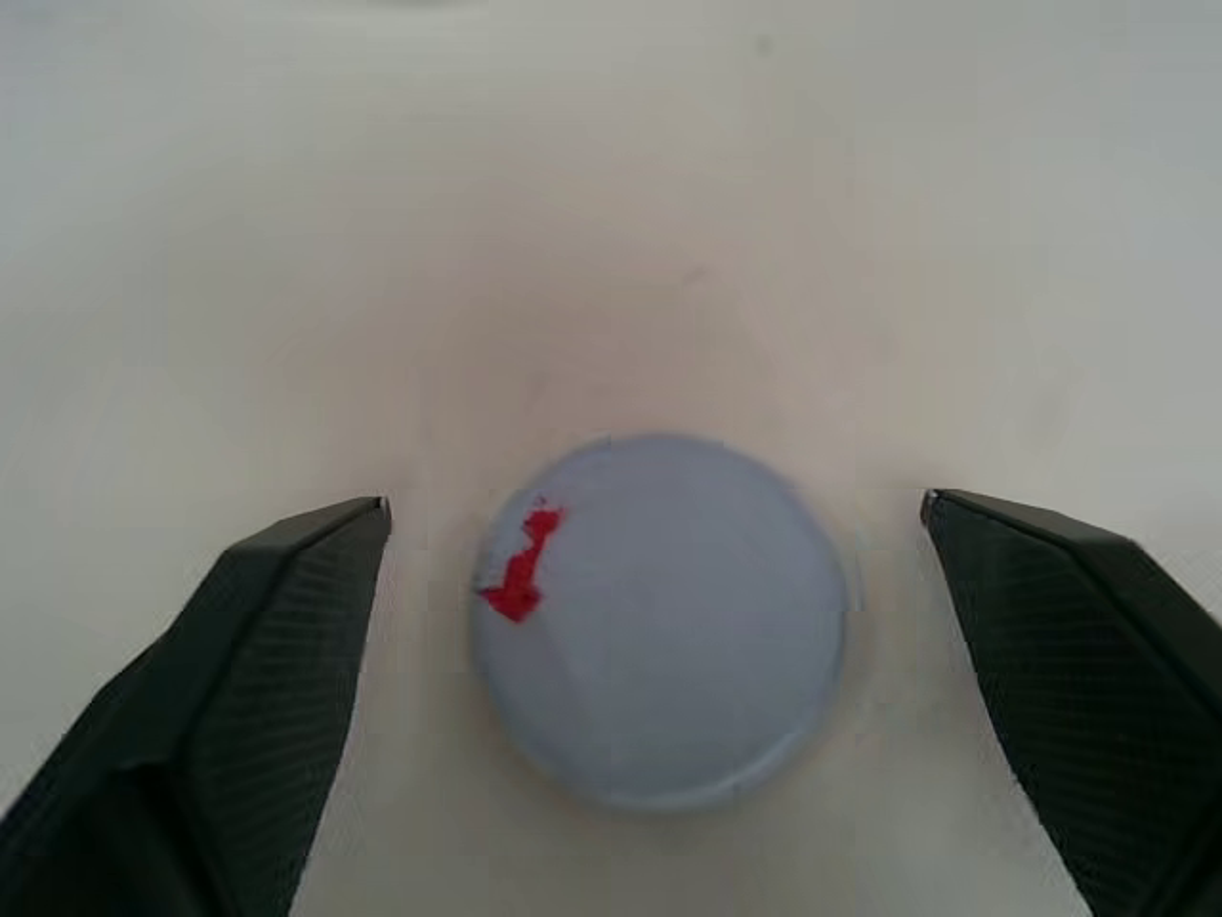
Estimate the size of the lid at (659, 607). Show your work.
Actual size ≈ 4.9 cm
Edges: (659, 434), (659, 809)
Size in the image = 809 − 434 = 375 px
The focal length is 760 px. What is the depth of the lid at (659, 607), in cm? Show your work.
Distance = focal length × actual size / size in the image = 760 × 4.9 / 375 = 9.9 cm
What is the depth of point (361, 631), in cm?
8.7
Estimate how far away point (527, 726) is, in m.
0.09
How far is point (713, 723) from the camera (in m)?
0.09
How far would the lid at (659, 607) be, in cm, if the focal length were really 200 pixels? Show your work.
Distance = focal length × actual size / size in the image = 200 × 4.9 / 375 = 2.6 cm
